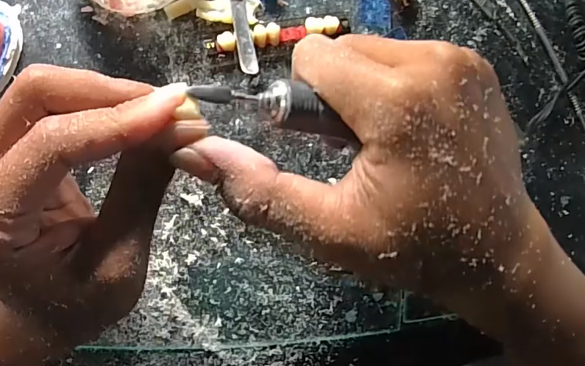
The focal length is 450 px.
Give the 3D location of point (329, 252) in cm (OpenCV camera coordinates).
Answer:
(1.2, 2.2, 14.5)

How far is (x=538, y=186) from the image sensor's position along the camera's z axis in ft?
0.906

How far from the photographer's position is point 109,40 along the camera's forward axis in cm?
22.7

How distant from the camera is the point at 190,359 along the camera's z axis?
0.787 ft

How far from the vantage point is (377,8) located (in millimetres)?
253

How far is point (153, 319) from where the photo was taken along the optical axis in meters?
0.234

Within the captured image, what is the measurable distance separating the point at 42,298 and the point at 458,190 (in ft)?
0.454

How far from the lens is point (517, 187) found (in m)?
0.154

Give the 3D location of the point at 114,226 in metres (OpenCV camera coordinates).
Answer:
(-0.056, 0.014, 0.137)

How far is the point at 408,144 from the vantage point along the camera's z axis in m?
0.132

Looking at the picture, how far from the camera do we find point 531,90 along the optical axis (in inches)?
10.87

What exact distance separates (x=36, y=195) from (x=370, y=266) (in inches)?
4.18

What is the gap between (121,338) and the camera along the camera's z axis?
23.2cm

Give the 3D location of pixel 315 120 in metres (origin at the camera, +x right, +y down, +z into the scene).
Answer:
(0.008, -0.020, 0.149)
